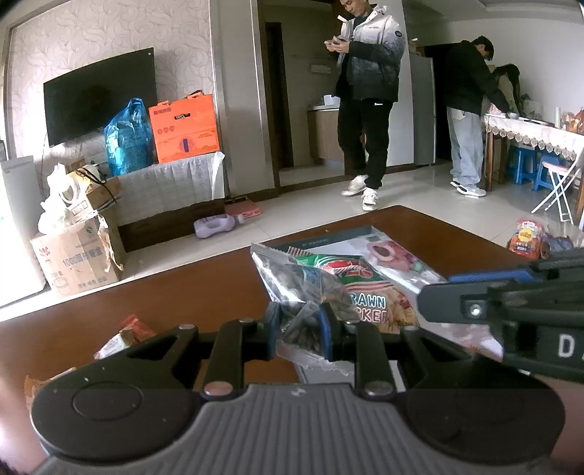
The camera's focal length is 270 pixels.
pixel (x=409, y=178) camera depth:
283 cm
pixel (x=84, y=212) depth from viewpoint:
111 cm
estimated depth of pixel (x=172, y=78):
172 cm
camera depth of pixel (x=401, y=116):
296 cm
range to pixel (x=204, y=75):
184 cm
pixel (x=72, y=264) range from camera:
113 cm
